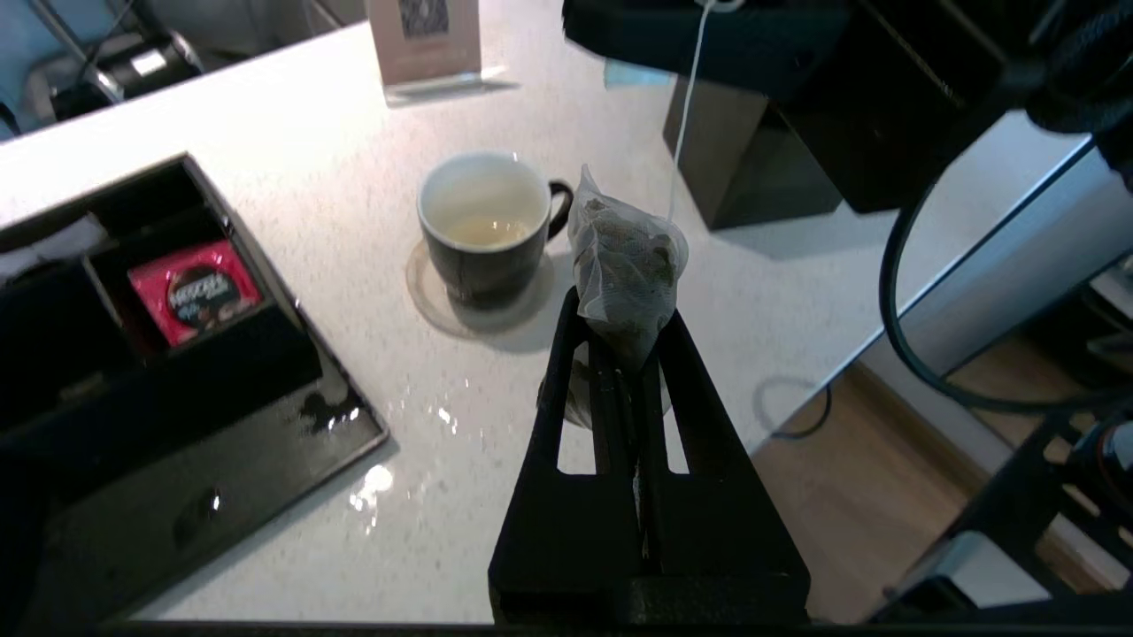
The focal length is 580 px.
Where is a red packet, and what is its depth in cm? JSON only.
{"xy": [195, 286], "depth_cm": 38.3}
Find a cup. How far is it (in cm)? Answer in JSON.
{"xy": [489, 224], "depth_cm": 42.3}
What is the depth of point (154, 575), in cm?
34.4
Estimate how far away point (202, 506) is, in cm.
36.6
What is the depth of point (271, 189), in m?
0.506
